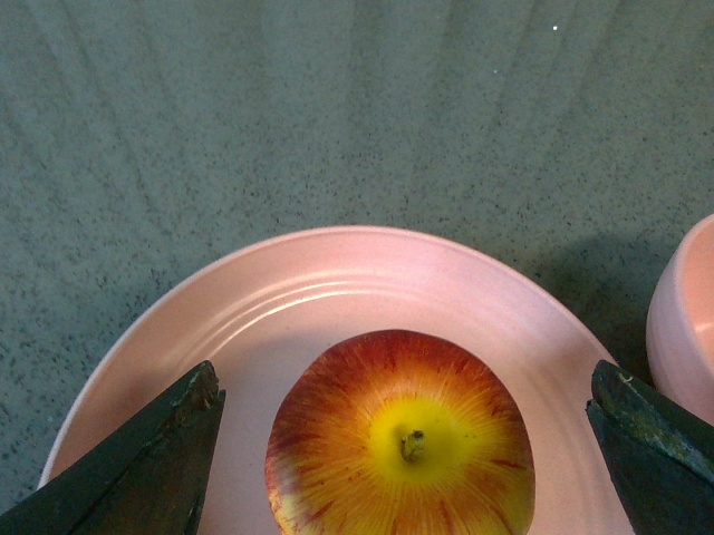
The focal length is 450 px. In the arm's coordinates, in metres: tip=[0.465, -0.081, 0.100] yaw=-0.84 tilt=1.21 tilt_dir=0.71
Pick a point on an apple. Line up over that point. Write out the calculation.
Apple: at (399, 437)
Spot straight below the gripper: (389, 387)
Error right in the picture ≈ 0.002 m
Error up in the picture ≈ -0.011 m
Picture right, in the arm's axes = (cos(yaw), sin(yaw)) = (cos(-0.84), sin(-0.84)) = (0.667, -0.745)
Picture up, in the arm's axes = (-sin(yaw), cos(yaw)) = (0.745, 0.667)
Move = error right * picture right + error up * picture up = 0.002 * (0.667, -0.745) + (-0.011) * (0.745, 0.667) = (-0.007, -0.009) m
New position = tip + move = (0.465, -0.081) + (-0.007, -0.009) = (0.458, -0.090) m
Distance to move = sqrt((-0.007)^2 + (-0.009)^2) = 0.011 m
Lined up already (within 0.02 m)? 0.011 < 0.02, so yes
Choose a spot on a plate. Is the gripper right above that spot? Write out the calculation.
Plate: at (259, 312)
Spot straight below the gripper: (389, 387)
Error right in the picture ≈ -0.044 m
Error up in the picture ≈ 0.056 m
Picture right, in the arm's axes = (cos(yaw), sin(yaw)) = (cos(-0.84), sin(-0.84)) = (0.667, -0.745)
Picture up, in the arm's axes = (-sin(yaw), cos(yaw)) = (0.745, 0.667)
Move = error right * picture right + error up * picture up = -0.044 * (0.667, -0.745) + 0.056 * (0.745, 0.667) = (0.012, 0.070) m
New position = tip + move = (0.465, -0.081) + (0.012, 0.070) = (0.477, -0.011) m
Distance to move = sqrt(0.012^2 + 0.070^2) = 0.071 m
Lined up (within 0.02 m)? 0.071 >= 0.02, so no
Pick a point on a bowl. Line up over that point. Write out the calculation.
Bowl: at (681, 317)
Spot straight below the gripper: (389, 387)
Error right in the picture ≈ 0.099 m
Error up in the picture ≈ 0.033 m
Picture right, in the arm's axes = (cos(yaw), sin(yaw)) = (cos(-0.84), sin(-0.84)) = (0.667, -0.745)
Picture up, in the arm's axes = (-sin(yaw), cos(yaw)) = (0.745, 0.667)
Move = error right * picture right + error up * picture up = 0.099 * (0.667, -0.745) + 0.033 * (0.745, 0.667) = (0.091, -0.052) m
New position = tip + move = (0.465, -0.081) + (0.091, -0.052) = (0.556, -0.133) m
Distance to move = sqrt(0.091^2 + (-0.052)^2) = 0.105 m
Lined up already (within 0.02 m)? 0.105 >= 0.02, so no
